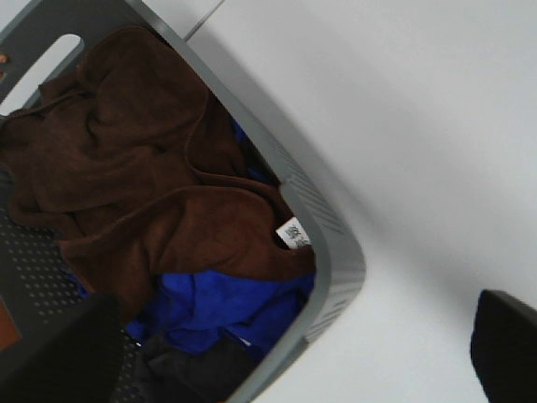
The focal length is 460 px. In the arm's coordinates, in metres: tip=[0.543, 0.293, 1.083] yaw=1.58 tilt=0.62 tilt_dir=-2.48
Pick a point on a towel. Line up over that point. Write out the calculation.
Towel: at (141, 179)
Where the gripper would land: (431, 279)
Error right in the picture ≈ -0.258 m
Error up in the picture ≈ 0.090 m
Picture right, in the arm's axes = (cos(yaw), sin(yaw)) = (cos(1.58), sin(1.58)) = (-0.009, 1.000)
Picture up, in the arm's axes = (-sin(yaw), cos(yaw)) = (-1.000, -0.009)
Move = error right × picture right + error up × picture up = -0.258 × (-0.009, 1.000) + 0.090 × (-1.000, -0.009) = (-0.088, -0.259) m
New position = tip + move = (0.543, 0.293) + (-0.088, -0.259) = (0.455, 0.034) m
Length of the move = √((-0.088)² + (-0.259)²) = 0.274 m
Lined up before moving (within 0.02 m)? 0.274 ≥ 0.02, so no
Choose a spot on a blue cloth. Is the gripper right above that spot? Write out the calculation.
Blue cloth: at (224, 303)
Where the gripper would land: (431, 279)
Error right in the picture ≈ -0.175 m
Error up in the picture ≈ -0.024 m
Picture right, in the arm's axes = (cos(yaw), sin(yaw)) = (cos(1.58), sin(1.58)) = (-0.009, 1.000)
Picture up, in the arm's axes = (-sin(yaw), cos(yaw)) = (-1.000, -0.009)
Move = error right × picture right + error up × picture up = -0.175 × (-0.009, 1.000) + (-0.024) × (-1.000, -0.009) = (0.026, -0.175) m
New position = tip + move = (0.543, 0.293) + (0.026, -0.175) = (0.569, 0.118) m
Length of the move = √(0.026² + (-0.175)²) = 0.177 m
Lined up (within 0.02 m)? 0.177 ≥ 0.02, so no
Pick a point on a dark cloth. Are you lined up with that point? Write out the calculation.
Dark cloth: at (187, 374)
Where the gripper would land: (431, 279)
Error right in the picture ≈ -0.210 m
Error up in the picture ≈ -0.090 m
Picture right, in the arm's axes = (cos(yaw), sin(yaw)) = (cos(1.58), sin(1.58)) = (-0.009, 1.000)
Picture up, in the arm's axes = (-sin(yaw), cos(yaw)) = (-1.000, -0.009)
Move = error right × picture right + error up × picture up = -0.210 × (-0.009, 1.000) + (-0.090) × (-1.000, -0.009) = (0.092, -0.209) m
New position = tip + move = (0.543, 0.293) + (0.092, -0.209) = (0.635, 0.084) m
Length of the move = √(0.092² + (-0.209)²) = 0.228 m
Lined up (within 0.02 m)? 0.228 ≥ 0.02, so no
